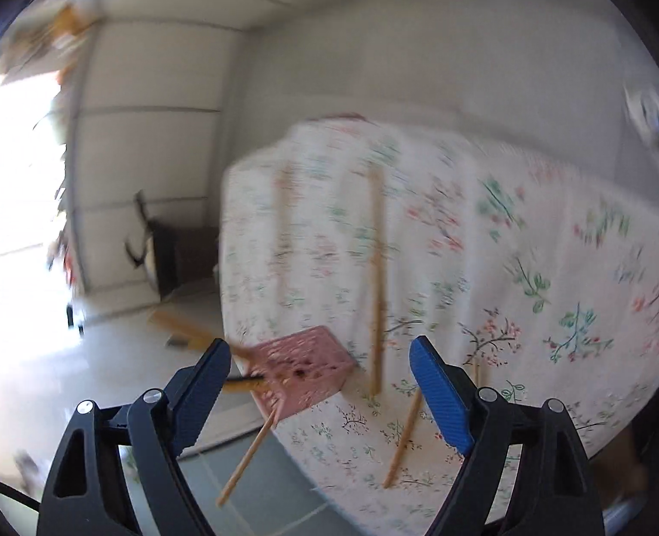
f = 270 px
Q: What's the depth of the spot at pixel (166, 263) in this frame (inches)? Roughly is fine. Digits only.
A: 33
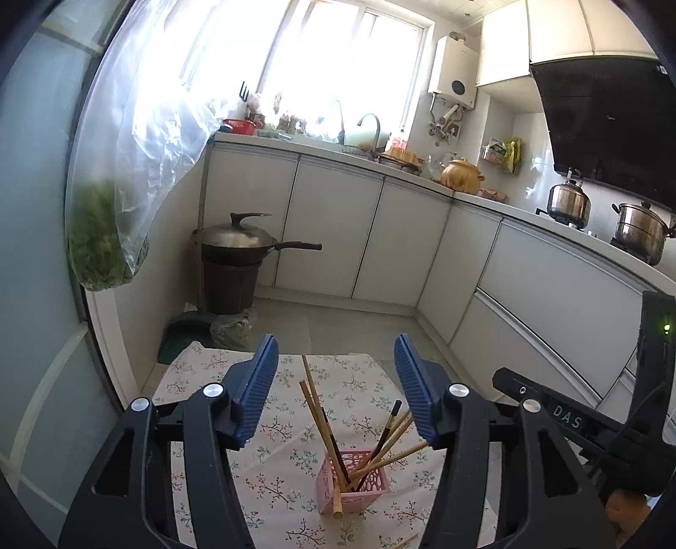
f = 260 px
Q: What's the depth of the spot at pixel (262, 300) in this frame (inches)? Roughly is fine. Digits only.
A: 51
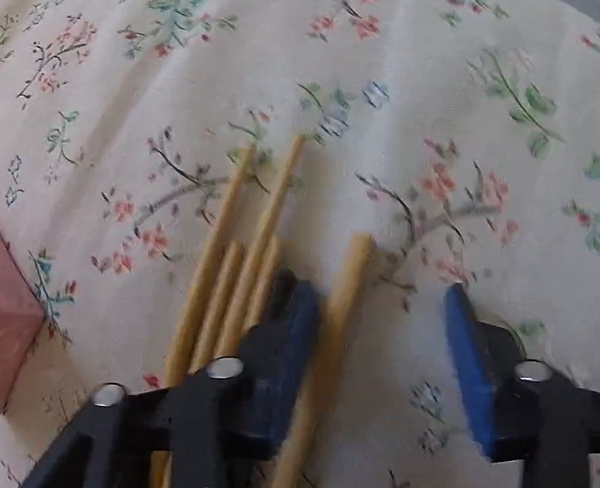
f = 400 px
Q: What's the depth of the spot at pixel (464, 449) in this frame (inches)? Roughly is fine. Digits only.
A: 4
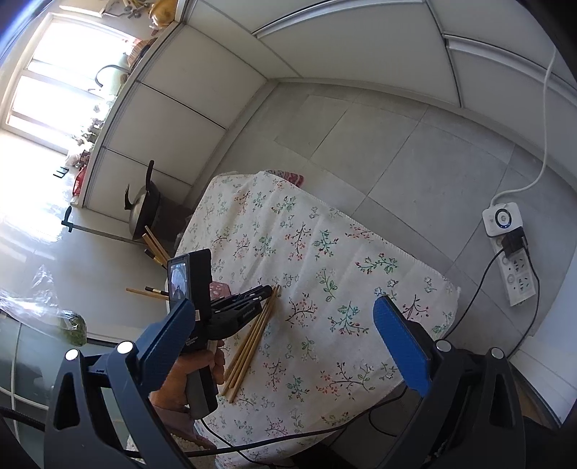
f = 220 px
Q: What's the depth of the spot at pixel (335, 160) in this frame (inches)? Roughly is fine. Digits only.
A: 27
